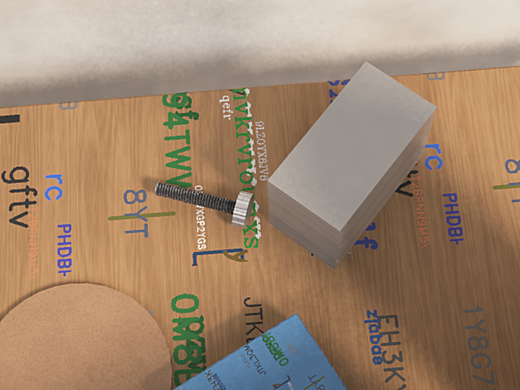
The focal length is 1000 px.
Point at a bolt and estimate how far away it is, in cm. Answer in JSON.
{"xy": [211, 201], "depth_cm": 53.0}
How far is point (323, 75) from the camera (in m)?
0.67
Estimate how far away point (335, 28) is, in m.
0.61
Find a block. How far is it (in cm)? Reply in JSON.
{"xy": [349, 164], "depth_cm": 48.3}
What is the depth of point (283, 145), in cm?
55.4
